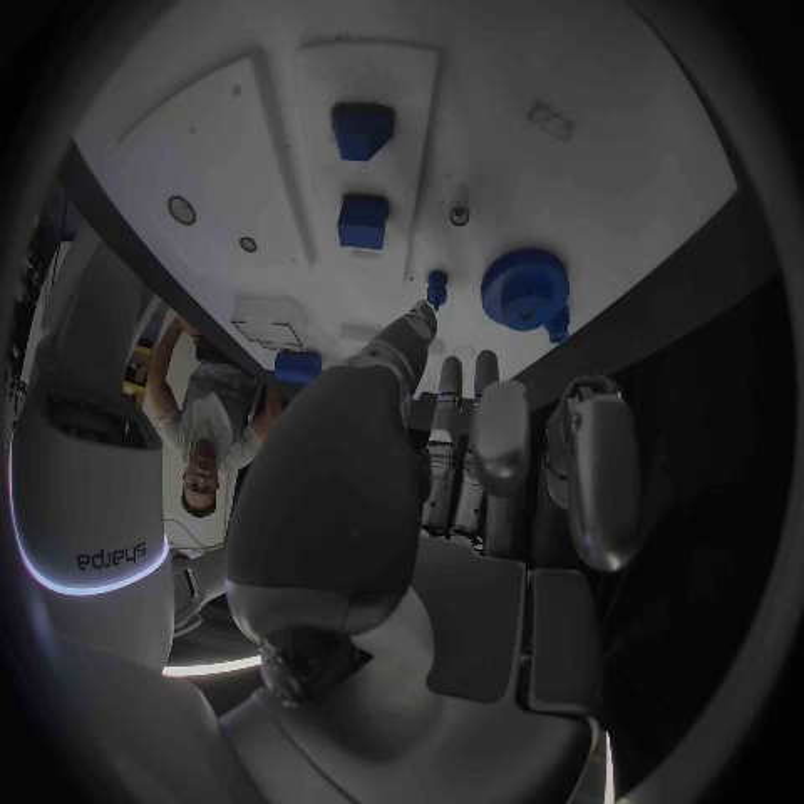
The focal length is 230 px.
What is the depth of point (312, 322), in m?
0.21
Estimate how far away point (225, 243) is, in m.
0.11
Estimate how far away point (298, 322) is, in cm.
19.3
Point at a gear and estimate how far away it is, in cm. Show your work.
Position in the image: (523, 290)
Edge pixels: (525, 248), (525, 330)
Size in pixels = 330 - 248 = 82 px
Actual size ≈ 4.6 cm
Depth = focal length · actual size / size in pixels = 230 · 4.6 / 82 = 12.9 cm
